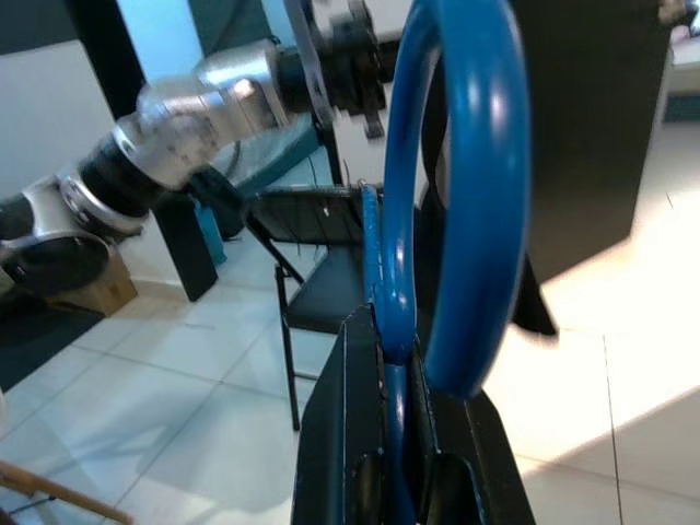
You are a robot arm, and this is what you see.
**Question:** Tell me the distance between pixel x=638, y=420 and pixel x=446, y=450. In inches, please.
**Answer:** 47.3 inches

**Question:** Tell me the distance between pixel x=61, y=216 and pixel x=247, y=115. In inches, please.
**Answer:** 6.7 inches

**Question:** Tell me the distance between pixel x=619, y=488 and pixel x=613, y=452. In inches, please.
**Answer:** 3.0 inches

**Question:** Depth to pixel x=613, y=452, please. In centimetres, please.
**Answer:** 96.6 centimetres

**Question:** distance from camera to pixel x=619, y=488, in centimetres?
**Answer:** 91.3 centimetres

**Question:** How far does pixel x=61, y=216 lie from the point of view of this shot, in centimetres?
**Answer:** 33.1 centimetres

